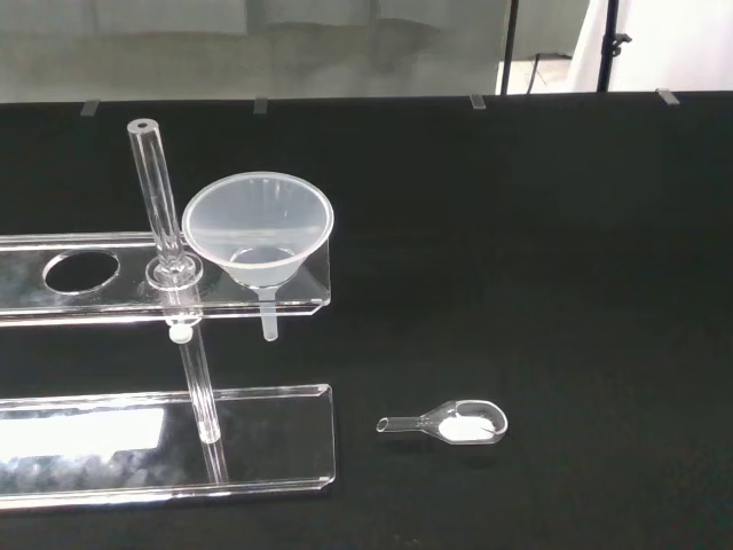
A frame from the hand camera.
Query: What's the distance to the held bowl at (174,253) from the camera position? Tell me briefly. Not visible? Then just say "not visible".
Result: not visible
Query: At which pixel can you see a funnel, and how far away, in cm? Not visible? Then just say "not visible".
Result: (259,230), 46.7 cm
